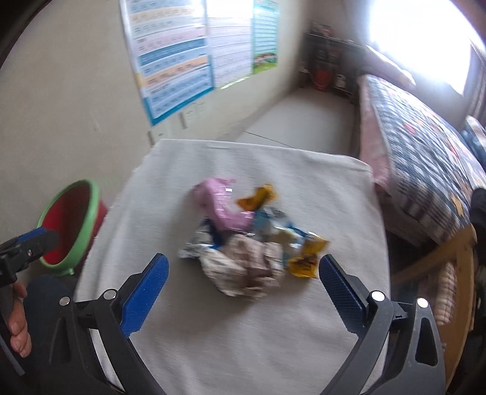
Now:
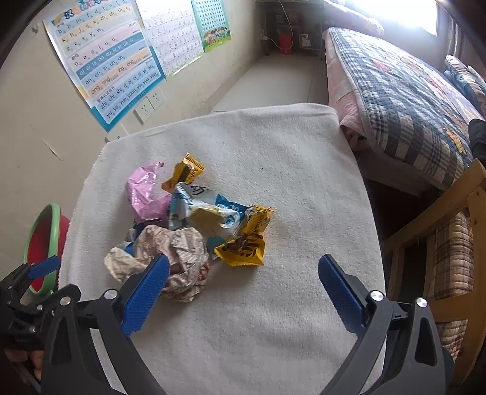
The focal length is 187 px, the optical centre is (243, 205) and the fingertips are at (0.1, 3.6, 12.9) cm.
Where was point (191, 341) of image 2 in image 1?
[247, 336]
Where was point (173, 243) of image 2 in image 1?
[265, 253]
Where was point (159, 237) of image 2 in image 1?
[254, 246]
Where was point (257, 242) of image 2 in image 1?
[314, 261]
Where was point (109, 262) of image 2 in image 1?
[205, 261]
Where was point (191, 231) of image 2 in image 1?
[278, 246]
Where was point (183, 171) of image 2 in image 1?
[266, 196]
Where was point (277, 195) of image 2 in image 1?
[326, 228]
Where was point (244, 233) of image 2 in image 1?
[311, 253]
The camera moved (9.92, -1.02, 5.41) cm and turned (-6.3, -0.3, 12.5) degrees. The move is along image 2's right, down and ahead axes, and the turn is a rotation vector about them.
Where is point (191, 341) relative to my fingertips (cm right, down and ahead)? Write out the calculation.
In image 1: (247, 336)
Lens distortion: too large to triangulate
Estimated depth ≈ 16.2 cm
Right of the camera ≈ -5.8 cm
Down from the camera ≈ 15.3 cm
Offset = (right, down, depth) - fingertips = (-5.8, 15.3, 16.2) - (0.1, 3.6, 12.9) = (-5.9, 11.7, 3.3) cm
Is that point where the fingertips would close? no
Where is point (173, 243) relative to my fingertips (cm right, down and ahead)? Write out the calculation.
In image 1: (265, 253)
Lens distortion: small
Without the rotation = (265, 253) rotated by (6.3, 0.3, -12.5) degrees = (273, 226)
Shift in x = 273 - 173 = 100 px
Pixels from centre = 273 - 243 = 30 px
Depth = (focal length × move right - pixels from centre × move ahead) / shift = (187 × 9.92 - 30 × 5.41) / 100 = (1855.04 - 162.3) / 100 = 1692.74 / 100 = 16.9 cm
Right of the camera ≈ -6.8 cm
Down from the camera ≈ 3.8 cm
Offset = (right, down, depth) - fingertips = (-6.8, 3.8, 16.9) - (0.1, 3.6, 12.9) = (-6.9, 0.2, 4.0) cm
Is that point where the fingertips would close? no
